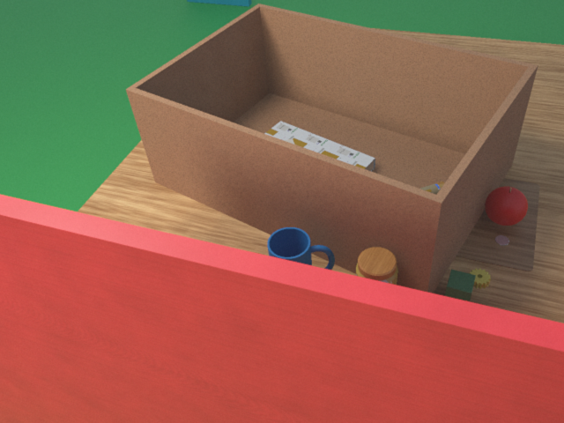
What's the as-the-crow-flies distance from the gear at (481, 278) to the spot at (441, 179)?
A) 25.6 cm
B) 55.7 cm
A) 25.6 cm

Compute the depth of the gear at (481, 278) in camera coordinates.
A) 140.1 cm
B) 88.5 cm
B) 88.5 cm

The cube at (460, 285) closer than the spot at (433, 141)?
A) Yes
B) No
A) Yes

How far away from the viewer does the spot at (167, 137) sit?
A) 50.7 cm
B) 35.9 cm
C) 71.6 cm
D) 101.2 cm
D) 101.2 cm

For this image, determine the depth of the spot at (377, 238).
A) 157.4 cm
B) 83.8 cm
B) 83.8 cm

